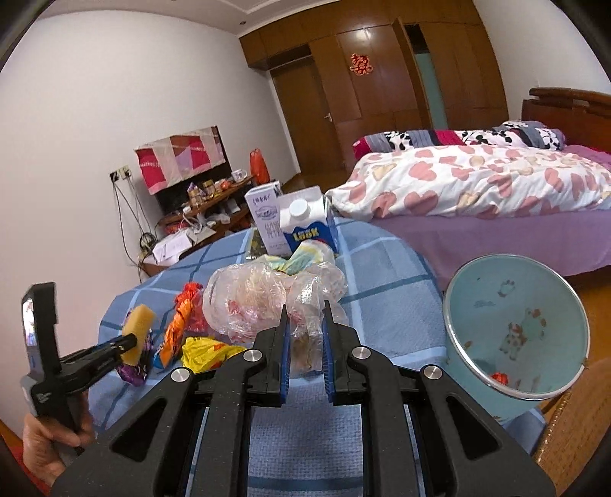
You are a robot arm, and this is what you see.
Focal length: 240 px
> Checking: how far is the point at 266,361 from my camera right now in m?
0.08 m
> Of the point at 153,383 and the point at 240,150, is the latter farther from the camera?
yes
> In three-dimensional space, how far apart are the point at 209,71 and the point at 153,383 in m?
3.01 m
